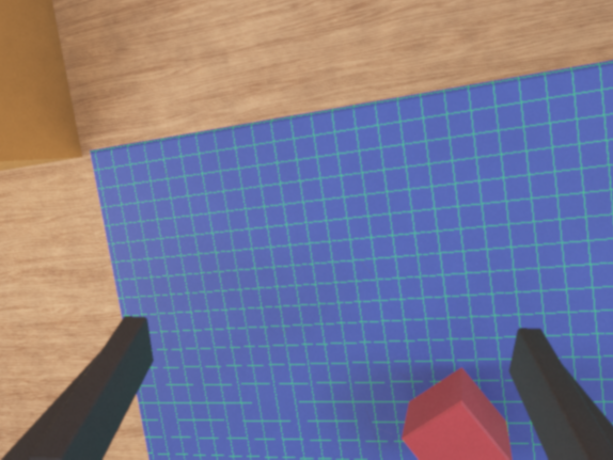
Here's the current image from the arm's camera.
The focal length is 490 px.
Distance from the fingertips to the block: 6.6cm.
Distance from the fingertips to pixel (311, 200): 7.7cm.
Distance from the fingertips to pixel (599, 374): 11.1cm.
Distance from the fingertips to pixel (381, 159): 8.1cm.
